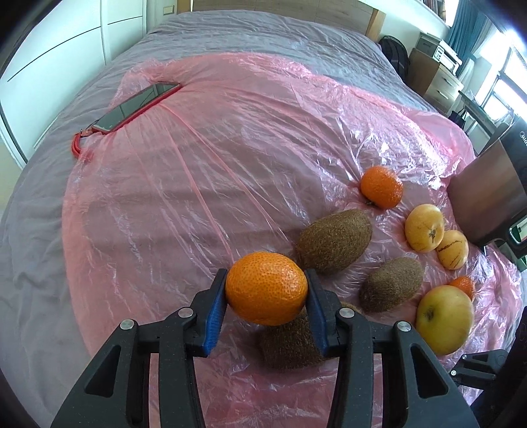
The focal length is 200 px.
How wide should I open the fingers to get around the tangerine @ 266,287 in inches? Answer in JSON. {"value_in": 1.6}
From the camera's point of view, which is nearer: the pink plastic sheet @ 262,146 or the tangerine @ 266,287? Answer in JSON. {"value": "tangerine"}
